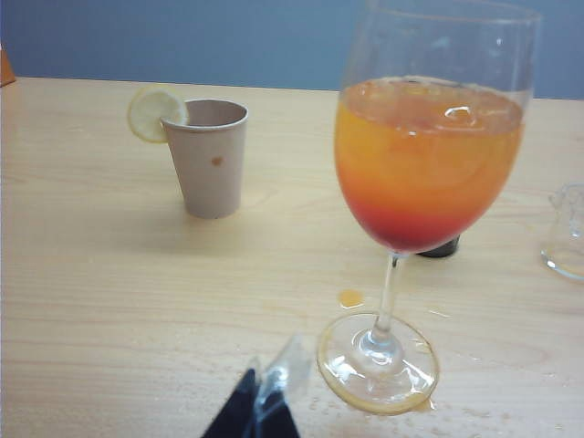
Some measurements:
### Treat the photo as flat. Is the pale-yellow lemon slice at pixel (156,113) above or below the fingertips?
above

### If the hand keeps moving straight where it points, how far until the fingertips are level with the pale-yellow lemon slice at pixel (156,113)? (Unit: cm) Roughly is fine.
27 centimeters

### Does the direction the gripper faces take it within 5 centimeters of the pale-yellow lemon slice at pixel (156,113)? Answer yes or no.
no

